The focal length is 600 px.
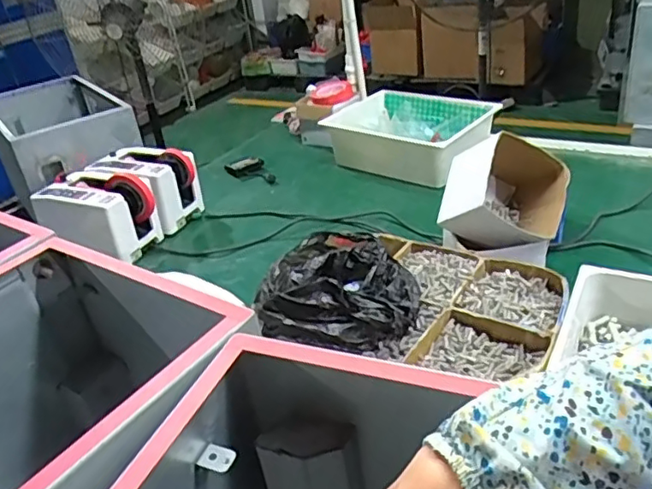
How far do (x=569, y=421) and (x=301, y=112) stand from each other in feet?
4.257

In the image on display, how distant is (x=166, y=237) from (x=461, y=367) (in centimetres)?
73.6

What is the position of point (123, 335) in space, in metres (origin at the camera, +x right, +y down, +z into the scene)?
(-0.234, 0.105, 0.694)

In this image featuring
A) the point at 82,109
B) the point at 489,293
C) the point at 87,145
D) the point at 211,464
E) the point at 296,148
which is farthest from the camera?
the point at 82,109

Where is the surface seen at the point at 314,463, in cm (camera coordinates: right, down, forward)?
(-0.9, 17.6, 48.2)

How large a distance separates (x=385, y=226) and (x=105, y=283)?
2.162 feet

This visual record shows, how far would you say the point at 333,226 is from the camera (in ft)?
3.872

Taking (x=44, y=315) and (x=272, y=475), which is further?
(x=44, y=315)

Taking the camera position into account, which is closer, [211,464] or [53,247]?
[211,464]

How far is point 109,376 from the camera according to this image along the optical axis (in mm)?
719

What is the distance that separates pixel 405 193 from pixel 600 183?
403 millimetres

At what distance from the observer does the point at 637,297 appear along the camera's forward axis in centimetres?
79.4

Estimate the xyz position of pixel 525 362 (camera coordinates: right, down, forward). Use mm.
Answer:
(236, 140, 712)

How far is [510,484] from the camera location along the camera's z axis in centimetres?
29.7

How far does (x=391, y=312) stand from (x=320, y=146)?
2.899ft

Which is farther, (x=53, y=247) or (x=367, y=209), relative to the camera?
(x=367, y=209)

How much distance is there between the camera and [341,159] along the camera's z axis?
145.0 cm

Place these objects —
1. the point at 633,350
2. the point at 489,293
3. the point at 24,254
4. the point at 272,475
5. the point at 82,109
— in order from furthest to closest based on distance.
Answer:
the point at 82,109, the point at 489,293, the point at 24,254, the point at 272,475, the point at 633,350

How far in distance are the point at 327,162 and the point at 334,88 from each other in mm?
193

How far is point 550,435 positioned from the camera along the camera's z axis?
315mm

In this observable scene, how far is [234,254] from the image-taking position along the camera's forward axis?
115.6cm

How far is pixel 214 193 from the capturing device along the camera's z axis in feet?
4.508

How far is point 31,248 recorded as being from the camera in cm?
64.3
